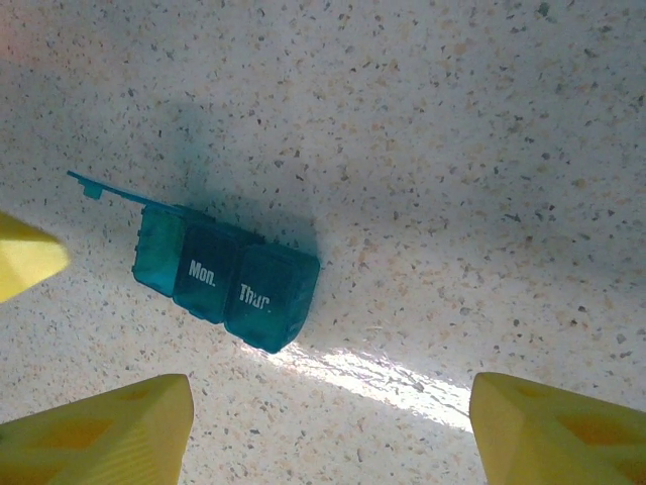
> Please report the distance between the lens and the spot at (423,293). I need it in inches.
approx. 6 in
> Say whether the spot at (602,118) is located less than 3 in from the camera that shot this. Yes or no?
no
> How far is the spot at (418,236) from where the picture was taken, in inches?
approx. 6 in
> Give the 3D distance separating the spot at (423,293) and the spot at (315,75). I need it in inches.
approx. 4 in
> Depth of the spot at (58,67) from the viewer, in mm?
approx. 227 mm
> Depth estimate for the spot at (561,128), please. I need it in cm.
approx. 13 cm
